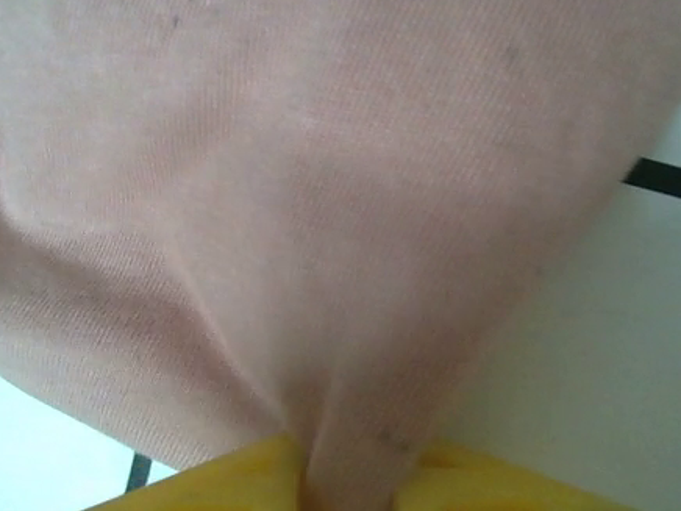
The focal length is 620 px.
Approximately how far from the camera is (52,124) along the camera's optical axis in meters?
0.11

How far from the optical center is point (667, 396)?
8.5cm

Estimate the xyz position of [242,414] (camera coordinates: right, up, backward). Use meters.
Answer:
(-0.016, -0.026, -0.102)

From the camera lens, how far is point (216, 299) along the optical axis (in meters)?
0.10

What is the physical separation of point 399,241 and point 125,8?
60 mm

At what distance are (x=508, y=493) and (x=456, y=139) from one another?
0.04m

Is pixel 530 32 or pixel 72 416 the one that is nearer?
pixel 530 32

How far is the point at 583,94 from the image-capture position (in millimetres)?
81

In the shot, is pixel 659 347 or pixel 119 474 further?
pixel 119 474

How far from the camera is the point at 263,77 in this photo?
9.4cm

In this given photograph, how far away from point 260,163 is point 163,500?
0.05 m

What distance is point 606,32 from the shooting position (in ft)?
0.26

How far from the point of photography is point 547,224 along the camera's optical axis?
86 millimetres

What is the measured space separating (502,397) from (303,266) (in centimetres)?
3.5

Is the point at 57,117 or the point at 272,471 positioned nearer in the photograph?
the point at 272,471

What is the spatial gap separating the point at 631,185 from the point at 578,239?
0.033ft

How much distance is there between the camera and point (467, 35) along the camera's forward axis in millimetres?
83

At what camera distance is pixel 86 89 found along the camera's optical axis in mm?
104

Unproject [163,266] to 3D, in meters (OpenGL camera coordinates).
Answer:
(-0.030, -0.002, -0.105)

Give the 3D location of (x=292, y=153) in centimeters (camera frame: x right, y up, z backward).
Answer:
(-0.7, 1.5, -9.3)

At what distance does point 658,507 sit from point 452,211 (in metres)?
0.05
